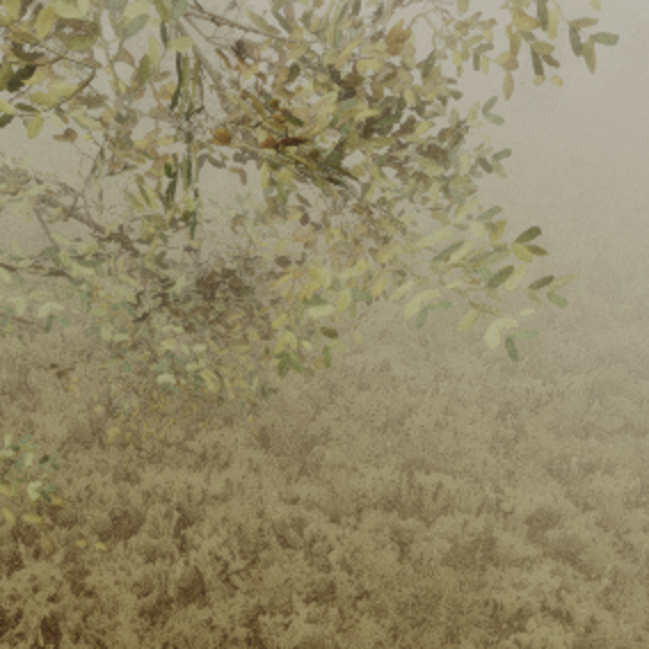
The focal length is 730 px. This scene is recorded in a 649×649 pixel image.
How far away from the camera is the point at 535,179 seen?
20.2 metres

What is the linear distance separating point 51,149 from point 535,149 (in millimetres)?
14909

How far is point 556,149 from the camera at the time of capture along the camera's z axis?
2308 centimetres

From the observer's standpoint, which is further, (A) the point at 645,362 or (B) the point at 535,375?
(A) the point at 645,362

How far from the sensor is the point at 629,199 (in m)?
19.8

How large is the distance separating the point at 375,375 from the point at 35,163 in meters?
9.77

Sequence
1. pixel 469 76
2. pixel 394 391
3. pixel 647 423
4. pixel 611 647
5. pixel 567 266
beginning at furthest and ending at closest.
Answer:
pixel 469 76 > pixel 567 266 > pixel 647 423 > pixel 394 391 > pixel 611 647

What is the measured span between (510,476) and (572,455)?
872 millimetres

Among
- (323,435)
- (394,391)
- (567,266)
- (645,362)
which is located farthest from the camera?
(567,266)

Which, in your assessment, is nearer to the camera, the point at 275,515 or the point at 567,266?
the point at 275,515

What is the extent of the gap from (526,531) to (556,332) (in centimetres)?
497

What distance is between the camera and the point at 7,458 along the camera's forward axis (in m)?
5.17

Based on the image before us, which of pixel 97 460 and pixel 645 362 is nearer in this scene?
pixel 97 460

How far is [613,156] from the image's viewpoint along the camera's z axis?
24568 mm

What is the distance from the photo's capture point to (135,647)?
18.4 ft

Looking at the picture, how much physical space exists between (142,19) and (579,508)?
23.4 feet

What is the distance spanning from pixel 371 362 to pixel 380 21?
639 cm

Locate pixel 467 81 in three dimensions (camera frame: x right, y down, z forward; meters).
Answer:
(5.87, -10.12, 32.22)

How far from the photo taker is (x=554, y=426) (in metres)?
10.1

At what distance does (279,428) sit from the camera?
350 inches

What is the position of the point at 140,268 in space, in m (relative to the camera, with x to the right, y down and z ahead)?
(-1.73, -0.50, 6.74)

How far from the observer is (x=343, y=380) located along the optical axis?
32.8 feet

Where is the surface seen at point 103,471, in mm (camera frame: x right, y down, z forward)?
(-2458, 1648, 7830)
